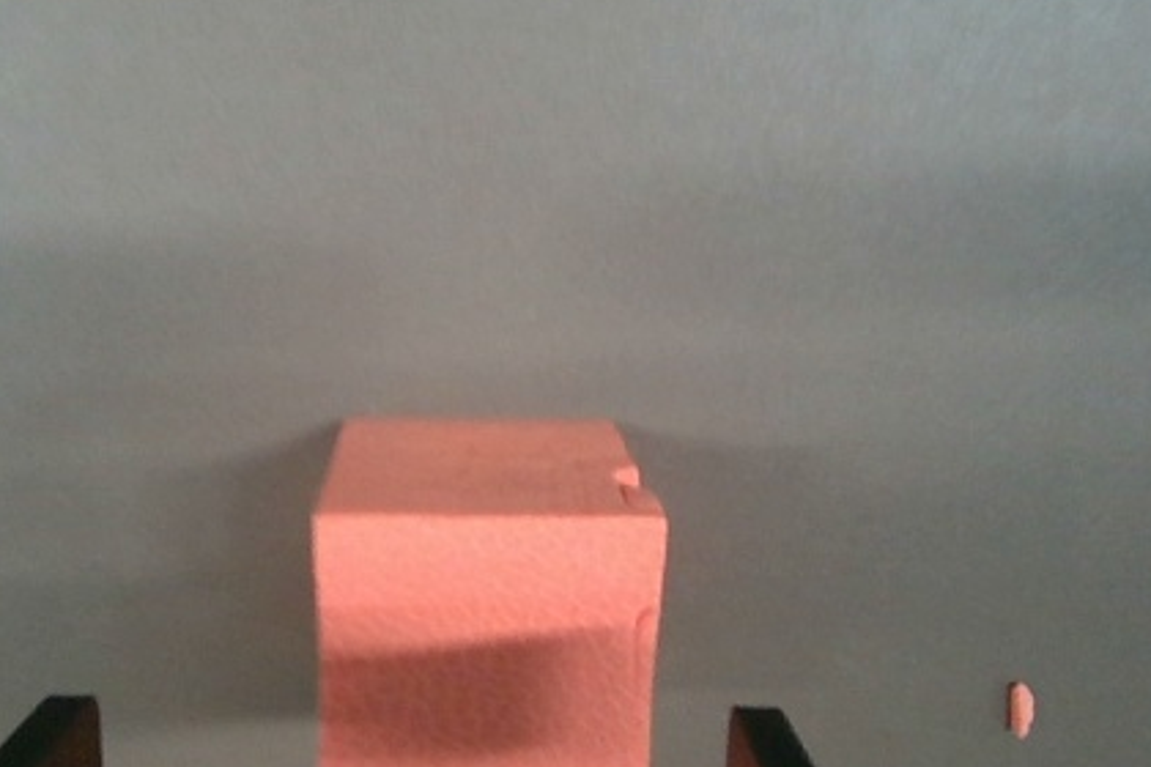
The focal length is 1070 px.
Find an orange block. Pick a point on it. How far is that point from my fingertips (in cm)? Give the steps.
Where the fingertips would meet: at (416, 766), depth ≈ 16.4 cm
Orange block: at (491, 628), depth ≈ 17.6 cm
Forward = object depth - fingertip depth = 17.6 - 16.4 = 1.2 cm
Right of the fingertips ≈ 1.2 cm
Down from the fingertips ≈ -1.9 cm
Distance = sqrt(forward^2 + right^2 + down^2) = sqrt(1.2^2 + 1.2^2 + (-1.9)^2) = 2.5 cm
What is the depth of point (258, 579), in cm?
23.9
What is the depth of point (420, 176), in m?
0.222
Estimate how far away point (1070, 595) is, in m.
0.247
